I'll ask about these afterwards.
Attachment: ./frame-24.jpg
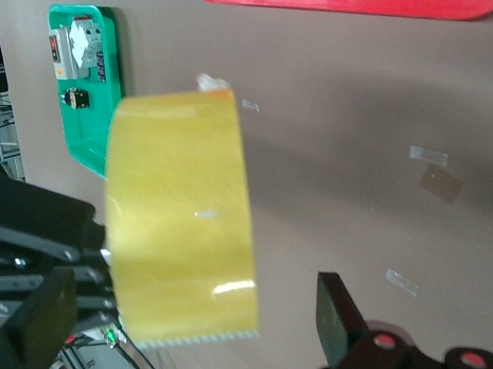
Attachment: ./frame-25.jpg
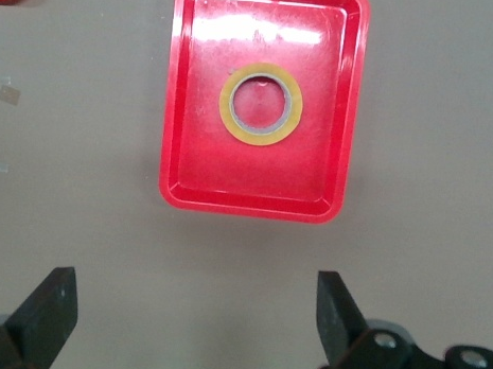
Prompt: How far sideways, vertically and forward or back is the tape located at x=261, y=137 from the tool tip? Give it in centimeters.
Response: right by 6.1 cm; up by 0.5 cm; forward by 40.2 cm

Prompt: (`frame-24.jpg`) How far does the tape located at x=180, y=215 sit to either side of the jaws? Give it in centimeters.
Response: left by 0.7 cm

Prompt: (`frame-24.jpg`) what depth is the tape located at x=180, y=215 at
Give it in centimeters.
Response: 15.5 cm

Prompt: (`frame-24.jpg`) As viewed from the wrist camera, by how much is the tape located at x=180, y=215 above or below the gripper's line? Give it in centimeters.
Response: up by 2.9 cm

